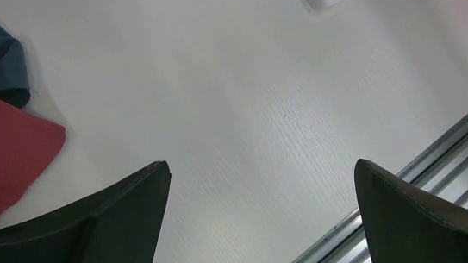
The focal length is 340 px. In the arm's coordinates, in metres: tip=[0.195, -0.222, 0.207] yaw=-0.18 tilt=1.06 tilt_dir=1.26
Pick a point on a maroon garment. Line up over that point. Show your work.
Maroon garment: at (12, 159)
Spot straight below the gripper: (218, 177)
Gap right in the picture ≈ -0.170 m
Gap up in the picture ≈ 0.012 m
Picture right, in the arm's axes = (cos(yaw), sin(yaw)) = (cos(-0.18), sin(-0.18)) = (0.984, -0.179)
Picture up, in the arm's axes = (-sin(yaw), cos(yaw)) = (0.179, 0.984)
Move = gap right × picture right + gap up × picture up = -0.170 × (0.984, -0.179) + 0.012 × (0.179, 0.984) = (-0.165, 0.042) m
New position = tip + move = (0.195, -0.222) + (-0.165, 0.042) = (0.030, -0.180) m
Length of the move = √((-0.165)² + 0.042²) = 0.170 m
Lined up before moving (within 0.02 m)? 0.170 ≥ 0.02, so no
